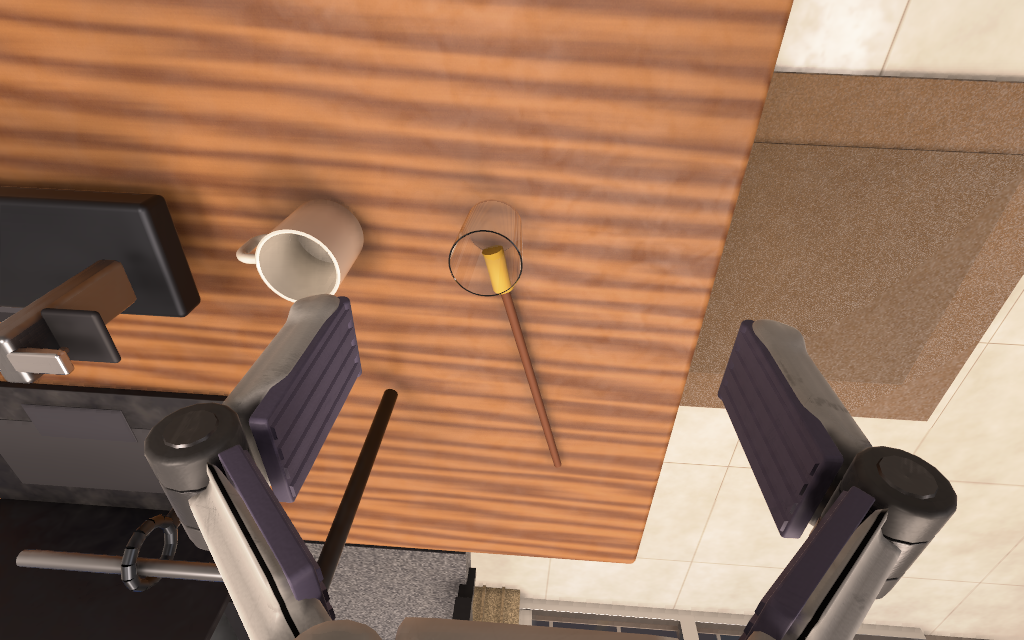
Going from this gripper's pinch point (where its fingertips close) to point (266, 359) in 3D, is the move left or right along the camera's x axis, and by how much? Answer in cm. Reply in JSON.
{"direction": "left", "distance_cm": 5.9}

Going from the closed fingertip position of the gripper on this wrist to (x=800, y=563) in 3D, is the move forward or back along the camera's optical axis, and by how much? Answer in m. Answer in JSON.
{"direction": "back", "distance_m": 0.061}

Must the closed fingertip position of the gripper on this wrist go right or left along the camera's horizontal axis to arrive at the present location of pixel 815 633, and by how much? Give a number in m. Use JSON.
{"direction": "right", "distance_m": 0.034}

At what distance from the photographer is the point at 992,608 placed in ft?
7.489

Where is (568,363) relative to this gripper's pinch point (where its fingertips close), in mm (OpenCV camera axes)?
(71, 54, 585)

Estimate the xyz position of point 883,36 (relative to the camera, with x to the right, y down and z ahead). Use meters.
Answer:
(0.801, -0.612, 1.124)

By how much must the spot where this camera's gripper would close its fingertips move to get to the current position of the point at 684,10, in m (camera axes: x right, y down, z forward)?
(0.153, -0.294, 0.348)

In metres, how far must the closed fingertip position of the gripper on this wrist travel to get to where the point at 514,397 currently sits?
0.635

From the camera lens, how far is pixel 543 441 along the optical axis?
31.86 inches

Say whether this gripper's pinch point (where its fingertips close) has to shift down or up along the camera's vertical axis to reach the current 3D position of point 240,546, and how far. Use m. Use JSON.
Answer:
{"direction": "down", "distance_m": 0.028}

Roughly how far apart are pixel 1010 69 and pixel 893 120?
0.805ft

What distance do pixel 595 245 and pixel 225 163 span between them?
43.5 centimetres

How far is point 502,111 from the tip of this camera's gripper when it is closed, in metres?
0.464

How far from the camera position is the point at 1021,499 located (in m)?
1.892

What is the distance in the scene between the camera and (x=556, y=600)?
8.061ft

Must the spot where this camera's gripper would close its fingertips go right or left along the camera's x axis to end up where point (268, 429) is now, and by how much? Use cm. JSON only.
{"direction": "left", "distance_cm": 5.2}

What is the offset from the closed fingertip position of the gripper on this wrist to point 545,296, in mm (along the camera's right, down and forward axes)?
(35, -36, 528)

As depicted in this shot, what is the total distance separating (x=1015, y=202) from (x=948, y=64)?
0.410 m

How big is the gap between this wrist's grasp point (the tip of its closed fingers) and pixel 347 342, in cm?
4.9

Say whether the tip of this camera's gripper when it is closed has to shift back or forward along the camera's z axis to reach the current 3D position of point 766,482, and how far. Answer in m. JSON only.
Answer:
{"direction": "back", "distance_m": 0.026}
